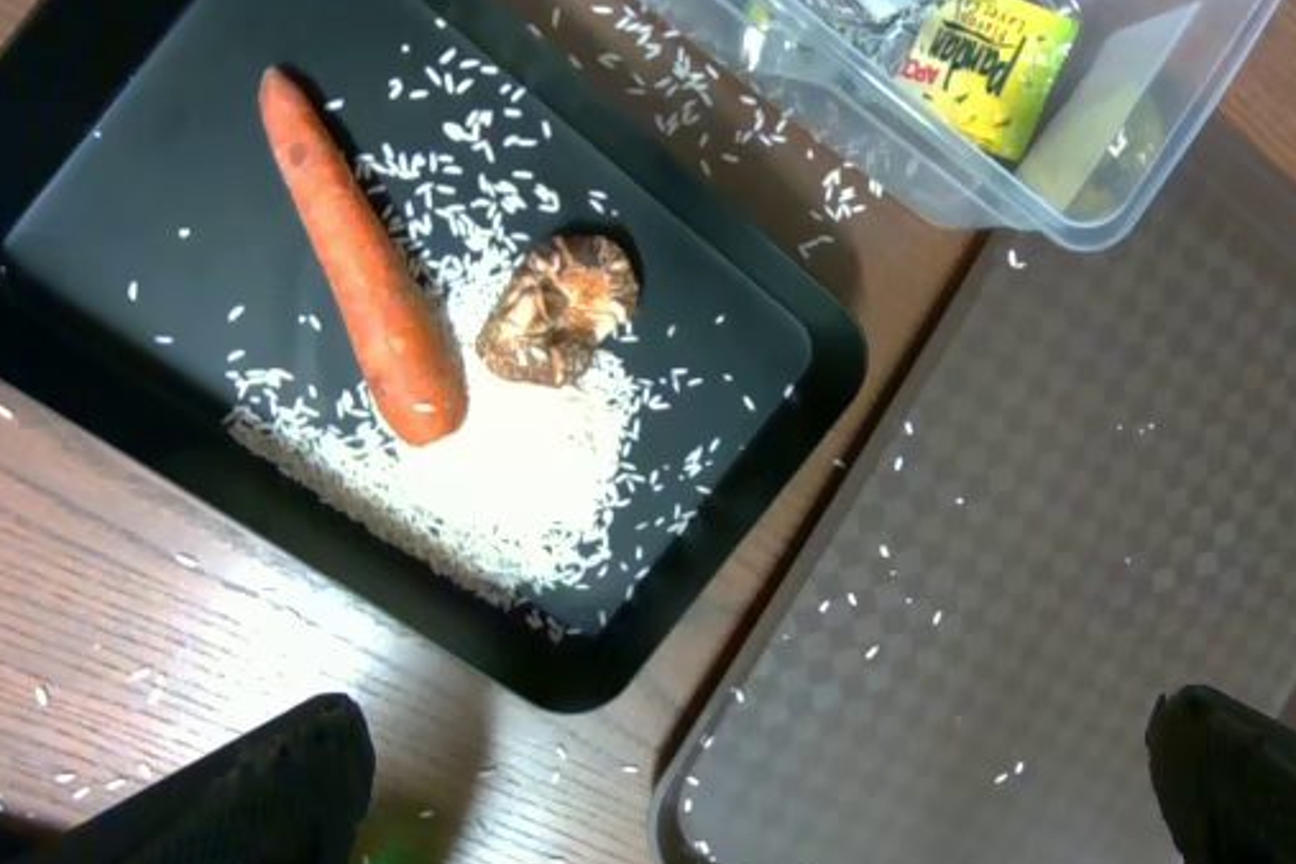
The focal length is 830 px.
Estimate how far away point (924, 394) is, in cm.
35.8
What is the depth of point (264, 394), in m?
0.30
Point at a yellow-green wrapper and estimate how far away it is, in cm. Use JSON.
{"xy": [993, 44], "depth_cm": 32.4}
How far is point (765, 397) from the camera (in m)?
0.34
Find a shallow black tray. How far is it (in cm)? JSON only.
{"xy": [100, 141], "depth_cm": 27.8}
